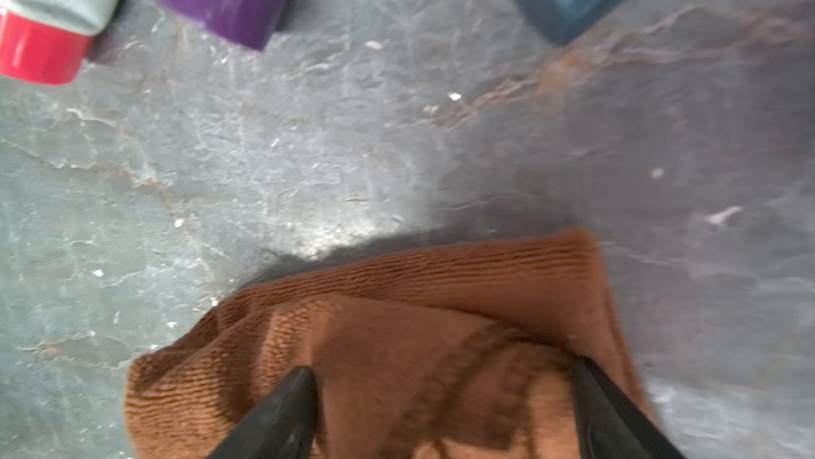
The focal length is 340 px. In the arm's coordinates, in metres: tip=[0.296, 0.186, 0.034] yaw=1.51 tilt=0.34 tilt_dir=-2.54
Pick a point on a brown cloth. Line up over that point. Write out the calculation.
Brown cloth: pixel (436, 336)
Where the gripper would land: (457, 349)
Gap right in the image ≈ -0.001 m
Gap up in the image ≈ 0.021 m
Image right, in the arm's axes = (cos(yaw), sin(yaw)) = (cos(1.51), sin(1.51)) = (0.061, 0.998)
Image up, in the arm's axes = (-sin(yaw), cos(yaw)) = (-0.998, 0.061)
Move = gap right · image right + gap up · image up = -0.001 · (0.061, 0.998) + 0.021 · (-0.998, 0.061) = (-0.021, 0.000) m
Target = tip + move = (0.296, 0.186) + (-0.021, 0.000) = (0.275, 0.186) m
Distance to move = √((-0.021)² + 0.000²) = 0.021 m
Lined up to begin with (within 0.02 m)? 0.021 ≥ 0.02, so no
